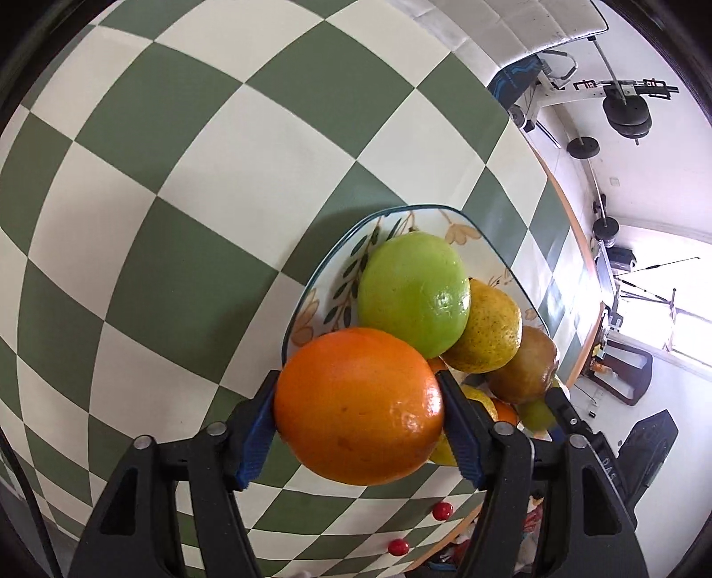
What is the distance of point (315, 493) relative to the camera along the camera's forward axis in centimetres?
19.0

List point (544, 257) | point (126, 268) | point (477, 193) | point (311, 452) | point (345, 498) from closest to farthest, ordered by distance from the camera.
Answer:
point (311, 452)
point (126, 268)
point (477, 193)
point (345, 498)
point (544, 257)

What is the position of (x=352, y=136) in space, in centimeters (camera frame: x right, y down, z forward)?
(-0.3, -9.3, 13.4)

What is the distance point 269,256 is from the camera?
0.135 m

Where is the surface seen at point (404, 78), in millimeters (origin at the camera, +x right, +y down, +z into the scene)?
(31, -147, 134)

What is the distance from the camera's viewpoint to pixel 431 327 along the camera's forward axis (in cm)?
11.9

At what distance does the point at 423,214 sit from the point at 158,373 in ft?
0.569

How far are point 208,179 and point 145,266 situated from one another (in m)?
0.055

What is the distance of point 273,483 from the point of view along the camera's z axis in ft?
0.562

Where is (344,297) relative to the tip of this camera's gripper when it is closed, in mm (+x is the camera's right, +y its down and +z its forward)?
(-7, -37, 10)

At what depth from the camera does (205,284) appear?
0.408 feet

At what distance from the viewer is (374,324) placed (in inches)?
4.92

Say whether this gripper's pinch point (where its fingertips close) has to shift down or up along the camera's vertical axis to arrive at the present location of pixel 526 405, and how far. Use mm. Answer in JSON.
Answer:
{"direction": "down", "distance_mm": 61}

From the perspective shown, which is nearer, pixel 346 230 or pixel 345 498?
pixel 346 230

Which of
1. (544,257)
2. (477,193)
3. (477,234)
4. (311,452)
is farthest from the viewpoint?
(544,257)

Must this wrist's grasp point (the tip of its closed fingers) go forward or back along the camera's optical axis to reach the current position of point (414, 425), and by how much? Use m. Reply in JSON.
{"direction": "back", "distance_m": 0.053}

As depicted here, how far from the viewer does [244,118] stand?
4.30 inches

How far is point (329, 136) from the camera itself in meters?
0.130

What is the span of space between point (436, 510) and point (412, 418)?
1.062 feet

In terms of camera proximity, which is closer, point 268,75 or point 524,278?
point 268,75

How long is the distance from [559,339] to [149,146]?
454mm

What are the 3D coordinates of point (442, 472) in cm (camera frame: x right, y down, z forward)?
(9.9, 19.8, 25.8)

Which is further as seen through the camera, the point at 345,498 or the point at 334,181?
the point at 345,498

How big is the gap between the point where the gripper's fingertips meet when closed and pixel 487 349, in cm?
7.4

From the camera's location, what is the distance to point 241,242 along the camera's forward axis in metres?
0.127

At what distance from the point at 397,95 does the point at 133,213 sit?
0.169 metres

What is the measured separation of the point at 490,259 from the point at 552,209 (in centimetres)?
14.8
